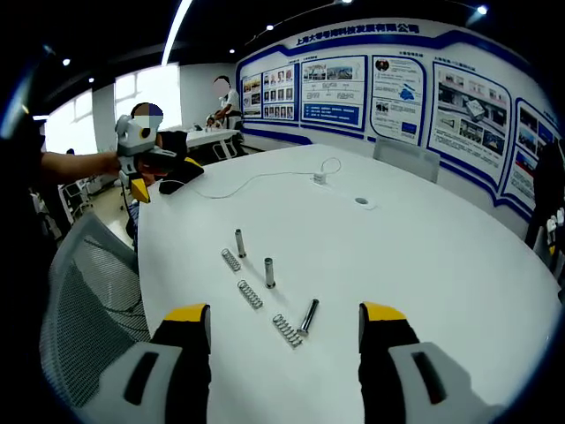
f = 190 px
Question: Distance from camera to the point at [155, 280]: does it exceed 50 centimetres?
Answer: No.

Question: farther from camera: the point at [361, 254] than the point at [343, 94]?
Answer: No.

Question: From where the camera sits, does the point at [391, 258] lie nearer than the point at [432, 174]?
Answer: Yes.

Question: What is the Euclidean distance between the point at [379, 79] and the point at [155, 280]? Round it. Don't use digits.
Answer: Two hundred fifty-four centimetres.

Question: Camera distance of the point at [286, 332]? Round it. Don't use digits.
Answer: Twenty-two centimetres.

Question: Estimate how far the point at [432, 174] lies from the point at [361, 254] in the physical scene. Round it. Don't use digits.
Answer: Ninety-one centimetres.

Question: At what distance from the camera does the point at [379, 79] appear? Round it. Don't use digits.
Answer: One hundred fifty-two centimetres.

